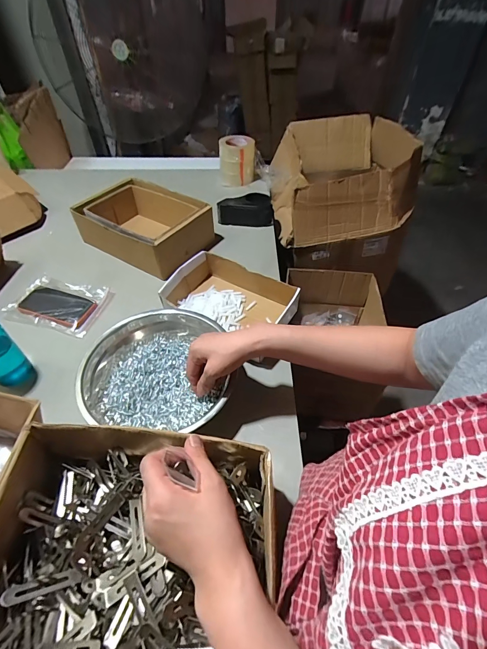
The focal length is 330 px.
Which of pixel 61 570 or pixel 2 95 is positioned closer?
pixel 61 570

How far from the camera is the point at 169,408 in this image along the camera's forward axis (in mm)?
536

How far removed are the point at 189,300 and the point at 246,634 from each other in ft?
1.819

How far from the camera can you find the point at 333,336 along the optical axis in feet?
1.466

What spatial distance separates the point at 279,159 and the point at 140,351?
29.97 inches

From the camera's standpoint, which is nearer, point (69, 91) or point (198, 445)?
point (198, 445)

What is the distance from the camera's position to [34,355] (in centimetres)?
62.2

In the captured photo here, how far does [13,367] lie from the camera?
58.6 centimetres

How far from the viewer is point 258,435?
0.519 meters

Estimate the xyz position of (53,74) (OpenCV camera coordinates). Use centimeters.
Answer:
(-92.7, -121.5, 158.7)

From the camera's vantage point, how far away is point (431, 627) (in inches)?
6.75

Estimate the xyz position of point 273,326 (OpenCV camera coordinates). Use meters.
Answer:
(0.042, 0.003, 0.461)

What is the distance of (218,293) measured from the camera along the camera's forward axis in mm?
715

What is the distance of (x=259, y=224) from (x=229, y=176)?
25.1 centimetres

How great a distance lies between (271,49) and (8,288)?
2445 mm

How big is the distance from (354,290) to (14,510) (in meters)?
0.846

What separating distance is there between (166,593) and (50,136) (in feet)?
4.857

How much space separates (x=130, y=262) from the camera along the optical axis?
0.788 meters

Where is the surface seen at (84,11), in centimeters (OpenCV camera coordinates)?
(-74.7, -146.9, 153.1)

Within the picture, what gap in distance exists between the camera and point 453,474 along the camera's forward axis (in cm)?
17.7

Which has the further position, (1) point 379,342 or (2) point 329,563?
(1) point 379,342

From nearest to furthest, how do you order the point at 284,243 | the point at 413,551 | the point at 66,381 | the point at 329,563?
the point at 413,551
the point at 329,563
the point at 66,381
the point at 284,243

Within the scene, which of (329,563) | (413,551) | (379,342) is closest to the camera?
(413,551)
